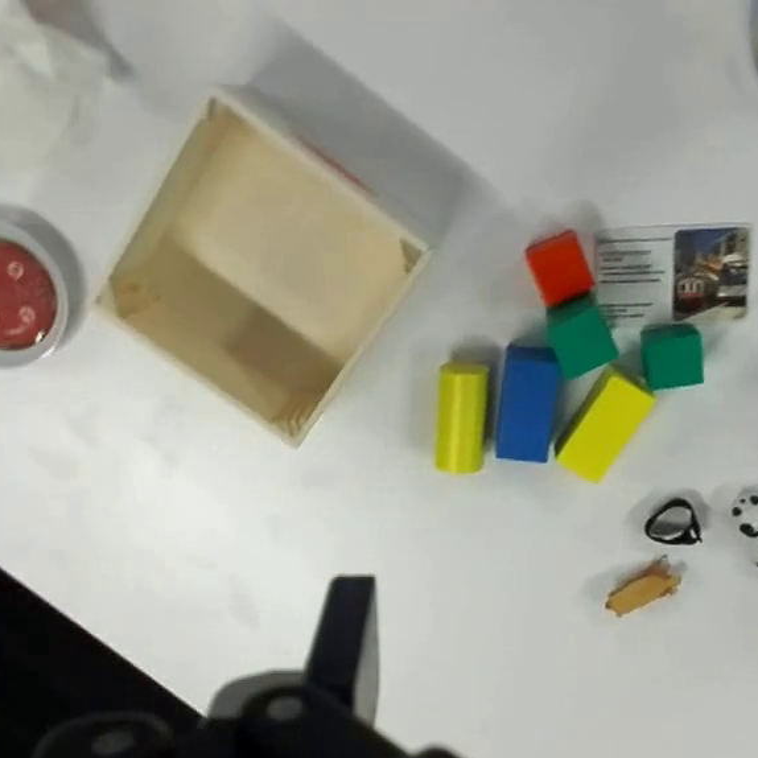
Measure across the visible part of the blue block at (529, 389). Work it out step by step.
Physical span ≈ 6.4 cm
Opposite edges: (521, 460), (535, 347)
Span in the image = √((535 - 521)² + (460 - 347)²) = 114 px
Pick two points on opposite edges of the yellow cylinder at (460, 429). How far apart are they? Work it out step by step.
Physical span ≈ 6.4 cm
Opposite edges: (458, 473), (465, 363)
Span in the image = √((465 - 458)² + (473 - 363)²) = 110 px
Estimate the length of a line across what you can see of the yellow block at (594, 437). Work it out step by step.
Physical span ≈ 6.2 cm
Opposite edges: (571, 472), (634, 380)
Span in the image = √((634 - 571)² + (472 - 380)²) = 112 px
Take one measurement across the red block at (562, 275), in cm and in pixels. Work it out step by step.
Physical span ≈ 3.6 cm
Opposite edges: (547, 235), (571, 299)
Span in the image = √((571 - 547)² + (299 - 235)²) = 68 px
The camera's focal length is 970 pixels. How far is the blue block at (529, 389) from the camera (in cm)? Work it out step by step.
Depth = focal length × physical span / span in the image = 970 × 6.4 / 114 = 54.5 cm
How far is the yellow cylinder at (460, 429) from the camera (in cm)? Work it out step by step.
Depth = focal length × physical span / span in the image = 970 × 6.4 / 110 = 56.4 cm
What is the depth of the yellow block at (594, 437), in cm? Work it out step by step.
Depth = focal length × physical span / span in the image = 970 × 6.2 / 112 = 53.7 cm
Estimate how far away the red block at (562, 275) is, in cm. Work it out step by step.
Depth = focal length × physical span / span in the image = 970 × 3.6 / 68 = 51.4 cm
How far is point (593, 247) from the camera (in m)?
0.536
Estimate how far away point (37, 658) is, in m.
1.494
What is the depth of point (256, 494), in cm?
60.1
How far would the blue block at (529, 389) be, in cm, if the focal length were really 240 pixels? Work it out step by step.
Depth = focal length × physical span / span in the image = 240 × 6.4 / 114 = 13.5 cm
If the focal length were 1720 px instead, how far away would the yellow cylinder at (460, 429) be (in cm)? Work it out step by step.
Depth = focal length × physical span / span in the image = 1720 × 6.4 / 110 = 100.1 cm
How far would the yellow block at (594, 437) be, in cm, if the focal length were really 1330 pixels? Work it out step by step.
Depth = focal length × physical span / span in the image = 1330 × 6.2 / 112 = 73.6 cm
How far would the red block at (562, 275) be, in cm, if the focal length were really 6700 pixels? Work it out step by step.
Depth = focal length × physical span / span in the image = 6700 × 3.6 / 68 = 354.7 cm
